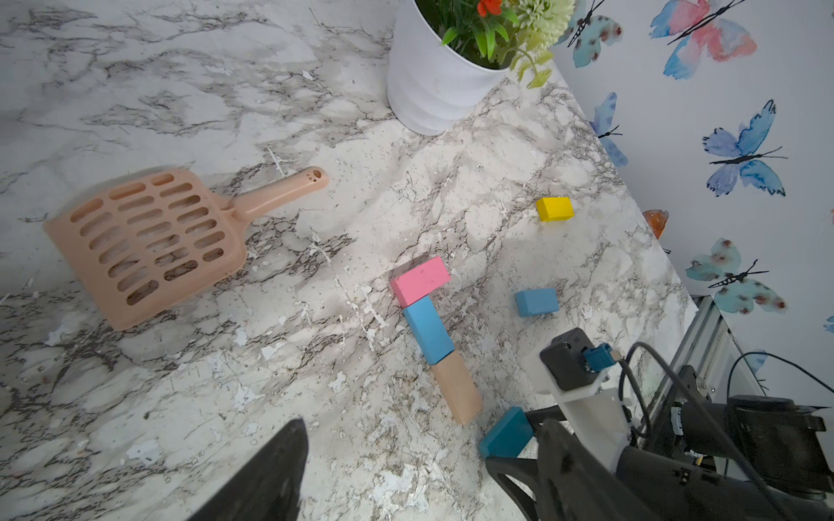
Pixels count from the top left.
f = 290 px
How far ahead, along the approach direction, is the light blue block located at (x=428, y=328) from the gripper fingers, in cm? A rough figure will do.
17 cm
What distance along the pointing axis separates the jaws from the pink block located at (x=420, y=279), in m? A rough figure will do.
0.20 m
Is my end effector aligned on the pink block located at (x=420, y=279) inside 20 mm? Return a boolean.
false
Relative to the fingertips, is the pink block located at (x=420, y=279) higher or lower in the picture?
higher
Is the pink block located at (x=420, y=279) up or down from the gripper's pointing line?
down
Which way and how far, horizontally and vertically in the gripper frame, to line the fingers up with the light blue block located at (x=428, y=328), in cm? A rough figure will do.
1 cm right, 9 cm down
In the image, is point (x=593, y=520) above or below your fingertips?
below
